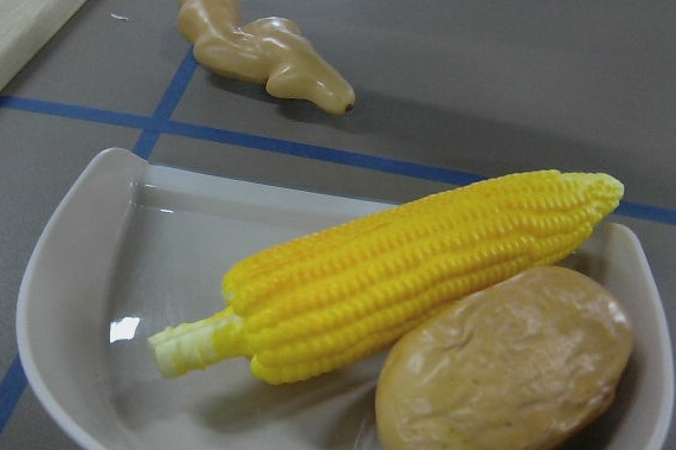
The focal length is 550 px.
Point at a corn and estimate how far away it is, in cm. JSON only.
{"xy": [327, 297], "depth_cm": 18.4}
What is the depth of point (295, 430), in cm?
20.5
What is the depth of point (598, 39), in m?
0.359
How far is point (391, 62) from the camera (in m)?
0.340
